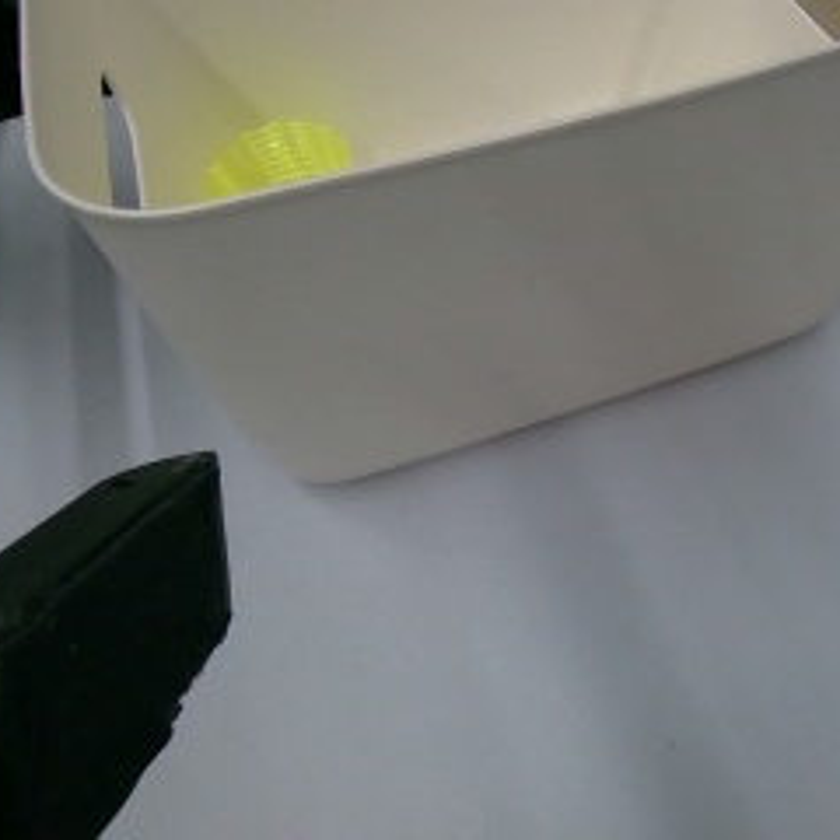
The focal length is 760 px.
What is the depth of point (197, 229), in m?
0.164
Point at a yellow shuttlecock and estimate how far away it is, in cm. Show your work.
Pixel: (292, 148)
Opposite edges: (208, 168), (345, 138)
Apparent span = √((345 − 208)² + (168 − 138)²) = 140 px
Physical span ≈ 5.6 cm
Distance = focal length × physical span ÷ apparent span = 760 × 5.6 ÷ 140 = 30.4 cm
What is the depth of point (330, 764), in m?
0.238
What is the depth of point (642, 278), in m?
0.235
